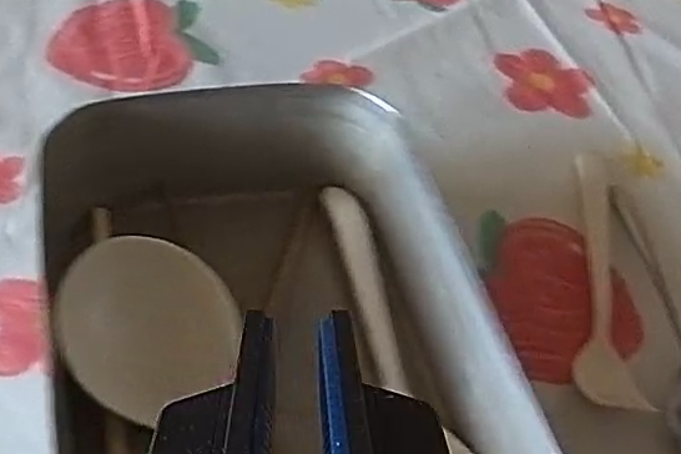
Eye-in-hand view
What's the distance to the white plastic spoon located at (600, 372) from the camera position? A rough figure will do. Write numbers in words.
two hundred fifty-three millimetres

